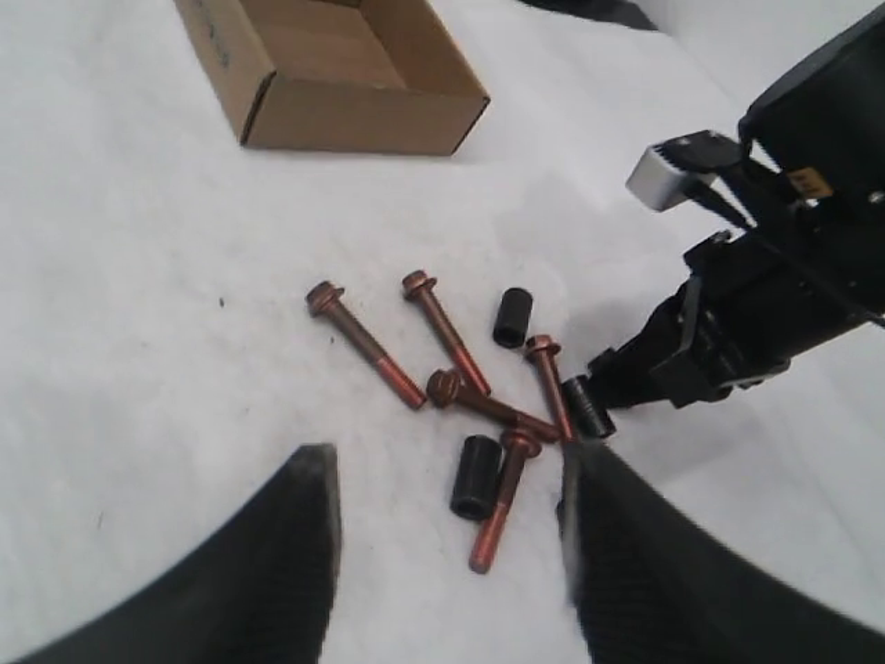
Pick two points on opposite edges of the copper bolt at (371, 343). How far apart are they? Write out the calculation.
Actual span ≈ 6.9 cm
Opposite edges: (314, 289), (422, 391)
Span in the image = sqrt((422 - 314)^2 + (391 - 289)^2) = 149 px
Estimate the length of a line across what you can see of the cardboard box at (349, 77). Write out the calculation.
Actual span ≈ 15.6 cm
Opposite edges: (210, 77), (476, 77)
Span in the image = 476 - 210 = 266 px
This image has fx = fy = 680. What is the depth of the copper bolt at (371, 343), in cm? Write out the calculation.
Depth = focal length * actual span / span in the image = 680 * 6.9 / 149 = 31.5 cm
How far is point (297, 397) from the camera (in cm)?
28.9
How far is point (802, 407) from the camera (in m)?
0.48
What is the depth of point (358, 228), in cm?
36.8
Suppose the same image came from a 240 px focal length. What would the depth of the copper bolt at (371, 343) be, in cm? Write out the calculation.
Depth = focal length * actual span / span in the image = 240 * 6.9 / 149 = 11.1 cm
